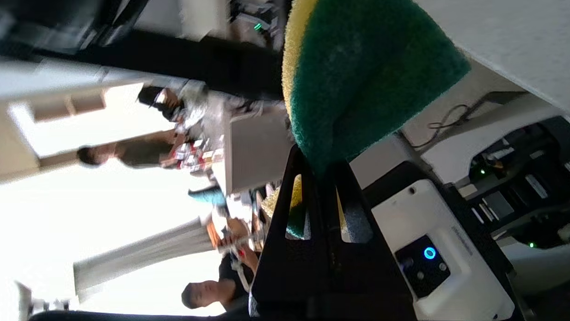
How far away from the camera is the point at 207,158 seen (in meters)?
1.706

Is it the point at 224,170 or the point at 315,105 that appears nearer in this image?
the point at 315,105

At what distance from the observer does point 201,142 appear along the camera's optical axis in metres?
1.791

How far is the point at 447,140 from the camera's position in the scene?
103.6 centimetres

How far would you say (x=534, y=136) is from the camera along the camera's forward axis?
0.824 m

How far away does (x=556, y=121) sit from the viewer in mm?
752

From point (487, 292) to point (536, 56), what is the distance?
281mm

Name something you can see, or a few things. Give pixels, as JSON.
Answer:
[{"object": "sponge", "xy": [360, 79]}]

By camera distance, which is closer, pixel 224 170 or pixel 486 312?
pixel 486 312

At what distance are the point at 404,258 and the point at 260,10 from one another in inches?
78.83

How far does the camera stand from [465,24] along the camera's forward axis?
0.296 m

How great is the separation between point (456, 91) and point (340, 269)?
117.9 centimetres

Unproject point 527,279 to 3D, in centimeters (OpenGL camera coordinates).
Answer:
(75.8, -37.2, -90.1)

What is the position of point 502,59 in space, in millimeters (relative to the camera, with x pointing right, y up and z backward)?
(205, 95, -273)

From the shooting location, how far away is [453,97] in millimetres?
1051

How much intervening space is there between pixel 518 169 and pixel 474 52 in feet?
2.486

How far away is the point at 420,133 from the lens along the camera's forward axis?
1155mm

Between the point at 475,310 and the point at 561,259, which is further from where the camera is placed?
the point at 561,259
